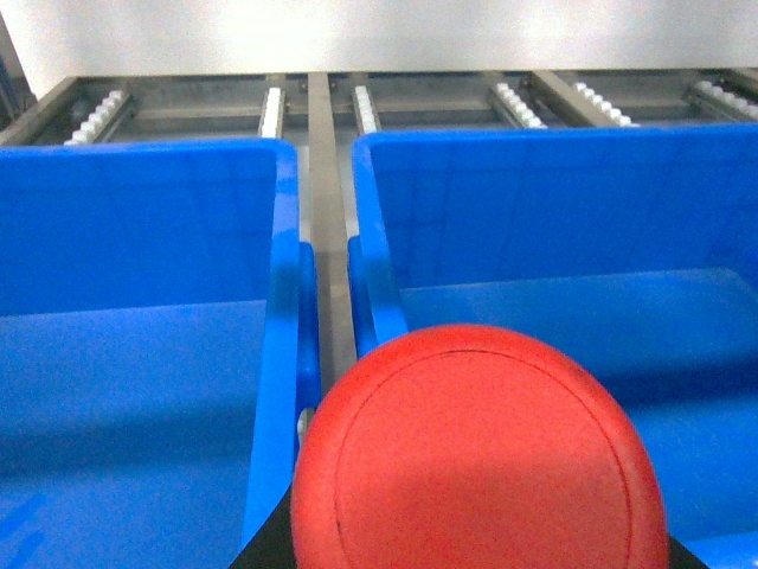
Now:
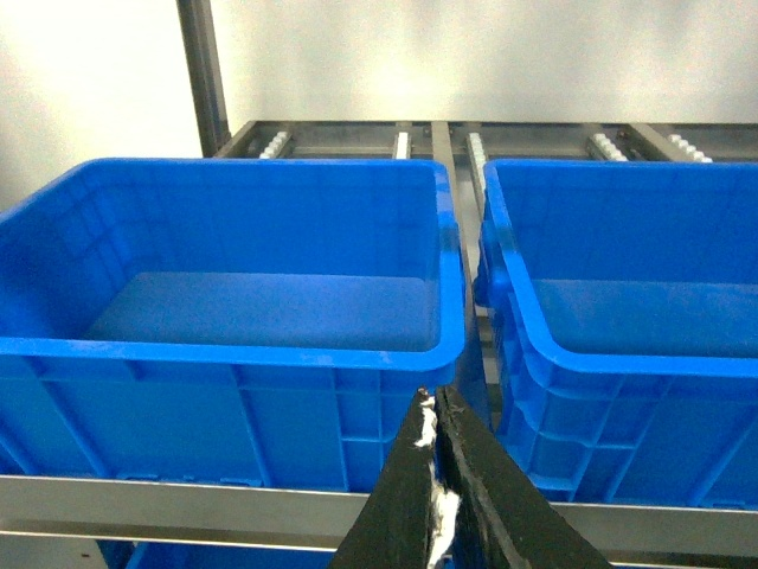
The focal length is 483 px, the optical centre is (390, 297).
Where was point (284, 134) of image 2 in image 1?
[119, 94]
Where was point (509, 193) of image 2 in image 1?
[393, 180]
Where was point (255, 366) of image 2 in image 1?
out of view
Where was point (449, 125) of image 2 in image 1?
[329, 77]
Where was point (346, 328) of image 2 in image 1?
[177, 392]
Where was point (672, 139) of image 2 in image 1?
[577, 88]
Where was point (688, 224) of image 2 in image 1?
[620, 205]
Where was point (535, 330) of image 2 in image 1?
hidden
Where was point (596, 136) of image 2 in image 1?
[498, 87]
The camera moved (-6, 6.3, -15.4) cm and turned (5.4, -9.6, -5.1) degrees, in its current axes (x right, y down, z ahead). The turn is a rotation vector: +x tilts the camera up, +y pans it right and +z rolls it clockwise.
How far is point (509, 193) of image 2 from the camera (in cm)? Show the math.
Same point in image 1: (393, 180)
Lens distortion: small
Corrected for the turn = (393, 180) rotated by (-5.4, 9.6, 5.1) degrees = (482, 230)
Disparity in y = 230 - 193 = 37 px
Pixels from centre = 230 - 297 = -67 px
Depth = (focal length * move down - pixels from centre * move ahead) / disparity = (483 * 6.3 - (-67) * (-15.4)) / 37 = (3042.9 - 1031.8) / 37 = 2011.1 / 37 = 54.4 cm
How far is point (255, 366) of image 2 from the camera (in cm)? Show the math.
Same point in image 1: out of view, so can't triangulate
Depth ≈ 28.7 cm
